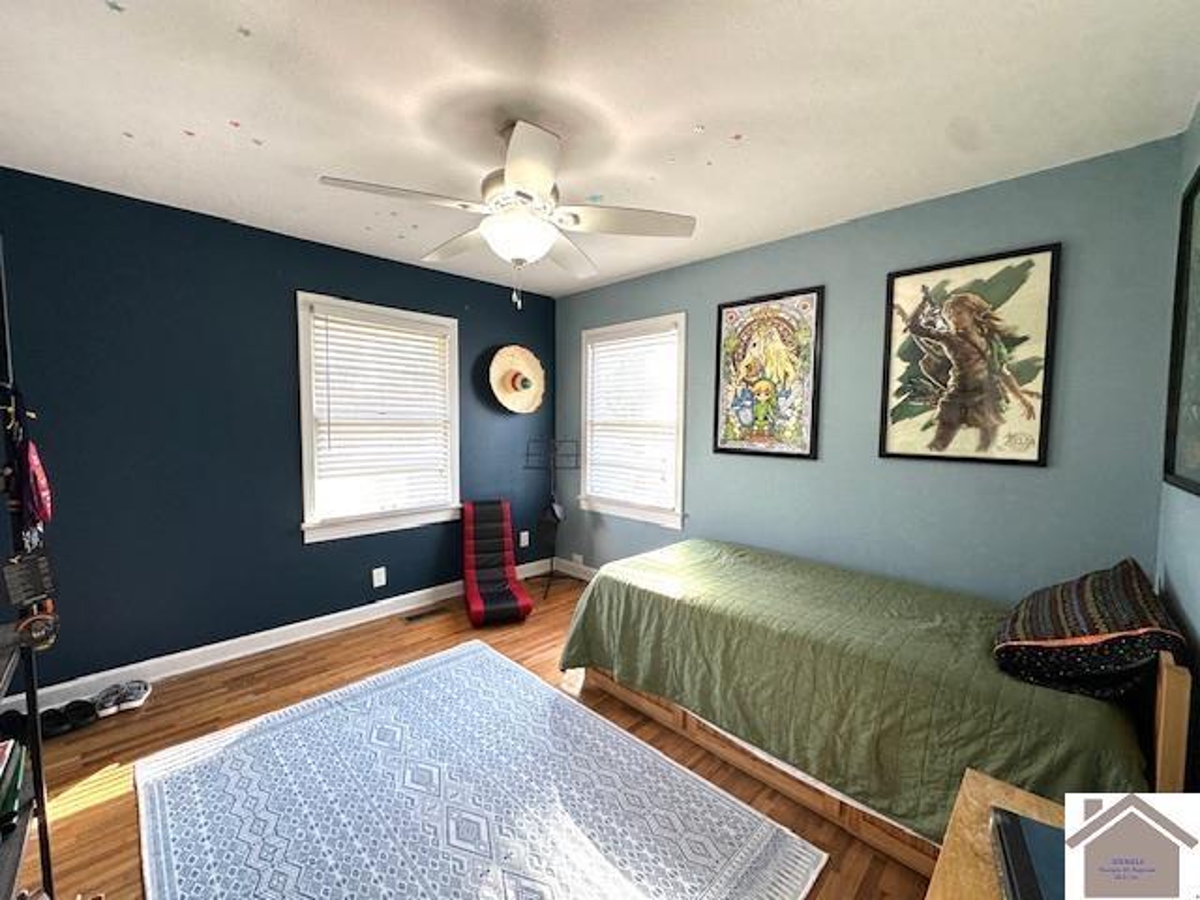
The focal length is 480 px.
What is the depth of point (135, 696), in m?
2.357
